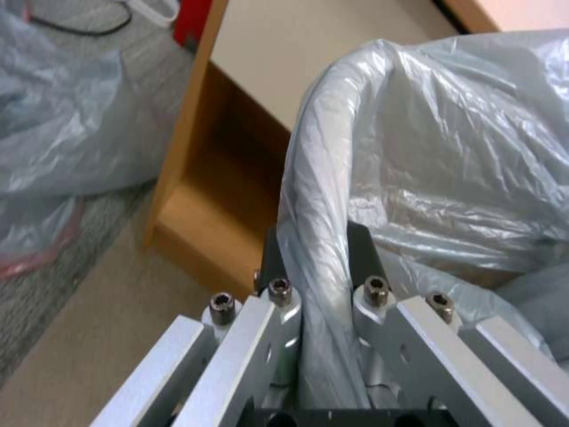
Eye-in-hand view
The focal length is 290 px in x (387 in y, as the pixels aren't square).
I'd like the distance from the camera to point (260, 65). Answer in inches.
Approximately 11.1 inches.
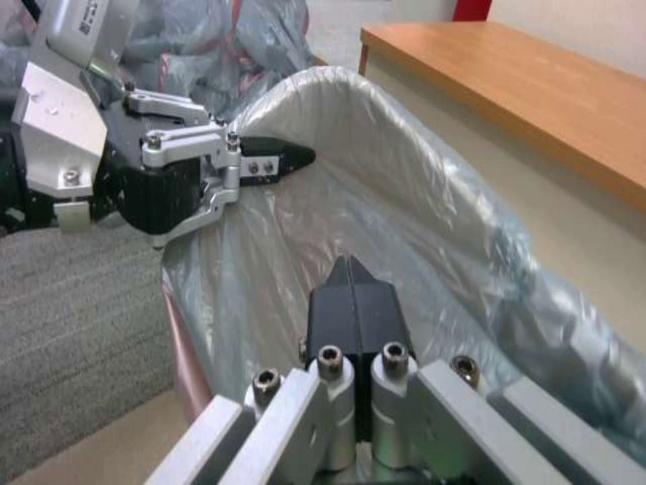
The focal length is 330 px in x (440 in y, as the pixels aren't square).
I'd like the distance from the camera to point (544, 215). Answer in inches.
Approximately 12.1 inches.
